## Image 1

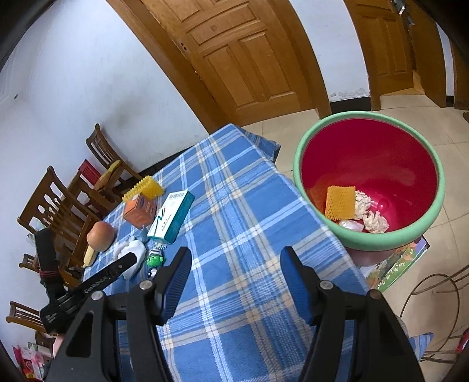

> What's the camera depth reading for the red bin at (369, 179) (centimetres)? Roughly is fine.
About 34 centimeters from the camera.
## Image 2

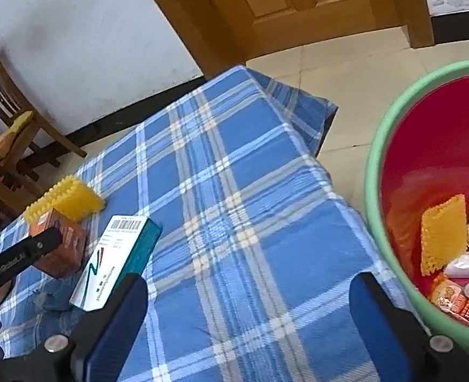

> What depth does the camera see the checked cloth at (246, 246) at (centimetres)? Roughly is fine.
Depth: 22 centimeters.
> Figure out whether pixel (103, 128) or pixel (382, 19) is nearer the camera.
Pixel (382, 19), I think.
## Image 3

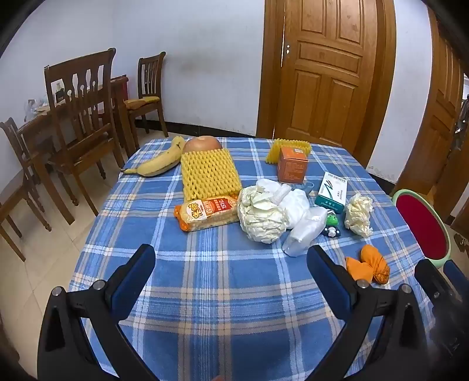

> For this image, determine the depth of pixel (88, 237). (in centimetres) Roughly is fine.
I'd say 20 centimeters.
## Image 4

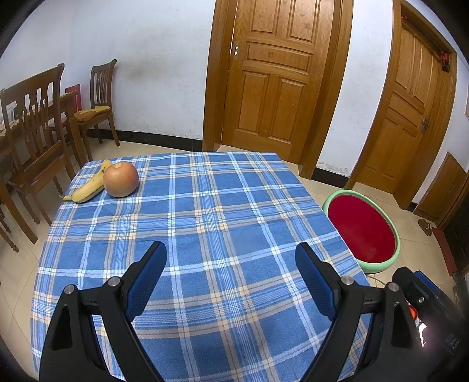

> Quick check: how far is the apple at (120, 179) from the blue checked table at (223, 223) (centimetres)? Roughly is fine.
Somewhere around 20 centimeters.
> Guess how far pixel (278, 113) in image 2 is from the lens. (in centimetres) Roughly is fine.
Pixel (278, 113) in image 2 sits about 29 centimeters away.
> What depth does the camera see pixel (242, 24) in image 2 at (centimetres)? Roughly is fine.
It's about 141 centimeters away.
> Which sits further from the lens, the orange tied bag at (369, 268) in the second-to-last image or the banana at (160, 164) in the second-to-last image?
The banana is the farther one.
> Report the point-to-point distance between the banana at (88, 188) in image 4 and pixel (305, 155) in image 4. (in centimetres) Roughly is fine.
My estimate is 151 centimeters.
